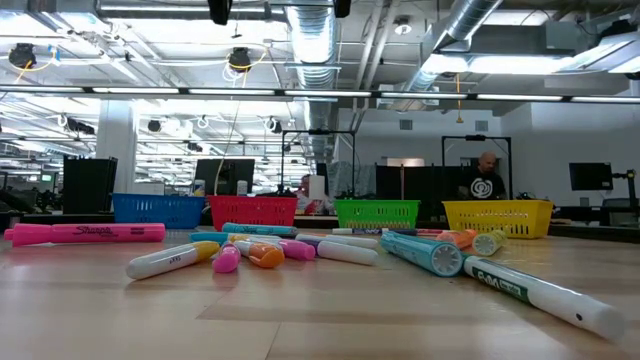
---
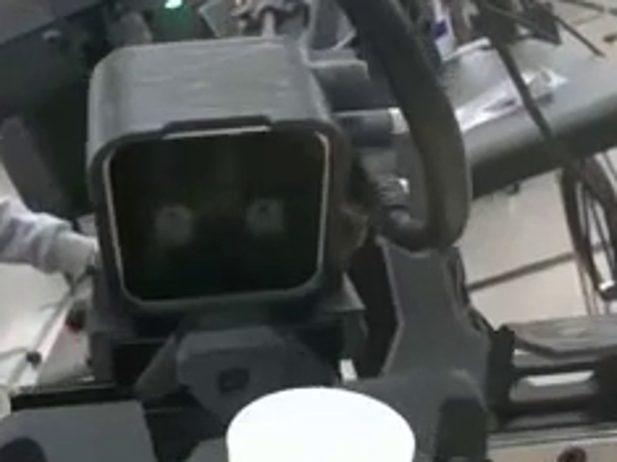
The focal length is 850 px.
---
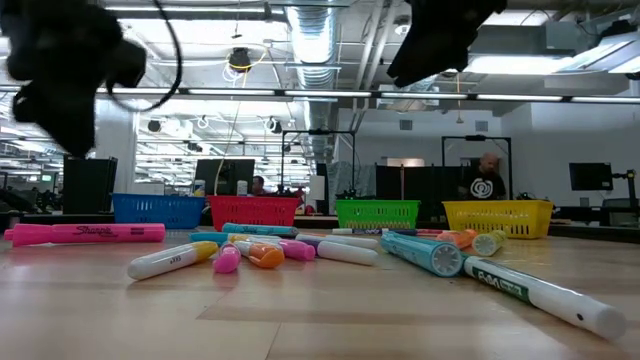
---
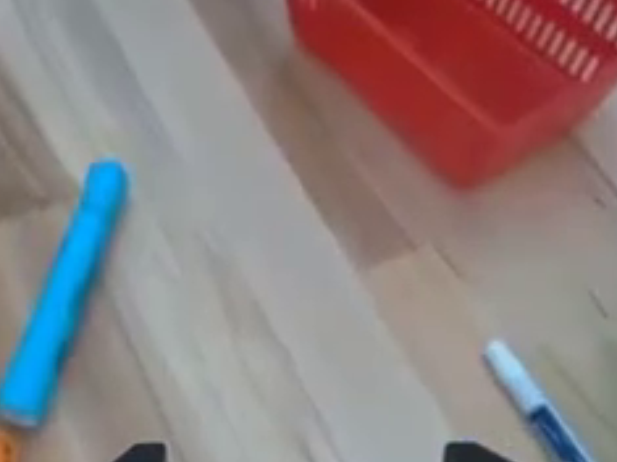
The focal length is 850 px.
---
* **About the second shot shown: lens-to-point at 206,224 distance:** 6.7 in
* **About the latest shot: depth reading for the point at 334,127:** 16.1 in
